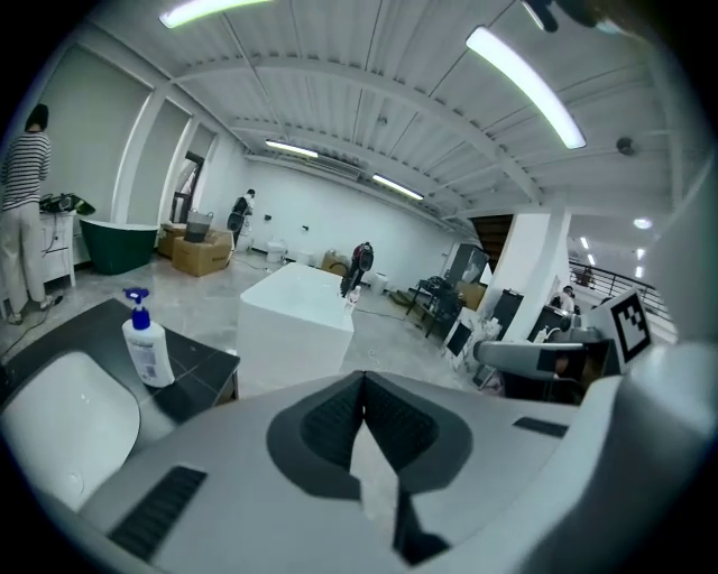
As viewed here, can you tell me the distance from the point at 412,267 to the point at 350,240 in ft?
6.625

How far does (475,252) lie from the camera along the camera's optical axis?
3.251m

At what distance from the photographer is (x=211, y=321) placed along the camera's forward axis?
1.389m

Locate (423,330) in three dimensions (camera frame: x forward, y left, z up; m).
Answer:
(3.187, -1.257, -0.791)

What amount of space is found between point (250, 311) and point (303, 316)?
341 millimetres

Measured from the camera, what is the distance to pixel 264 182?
3.817m

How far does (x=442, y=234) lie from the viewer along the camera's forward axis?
4.810 metres

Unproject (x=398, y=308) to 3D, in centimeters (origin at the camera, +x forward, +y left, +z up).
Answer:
(402.9, -94.1, -45.1)

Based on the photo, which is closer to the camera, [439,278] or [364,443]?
[364,443]

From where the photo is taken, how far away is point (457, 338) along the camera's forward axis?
2.245 meters

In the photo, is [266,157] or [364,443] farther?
[266,157]

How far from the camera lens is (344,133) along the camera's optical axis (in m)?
2.358

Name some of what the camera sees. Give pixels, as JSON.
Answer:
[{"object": "basin", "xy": [62, 432]}, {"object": "bottle", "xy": [146, 342]}]

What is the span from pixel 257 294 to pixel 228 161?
425.9 centimetres

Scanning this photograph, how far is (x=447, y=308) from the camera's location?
9.802 feet

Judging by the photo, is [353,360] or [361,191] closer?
[353,360]

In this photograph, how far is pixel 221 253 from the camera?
220.8cm

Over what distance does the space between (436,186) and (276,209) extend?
13.187ft
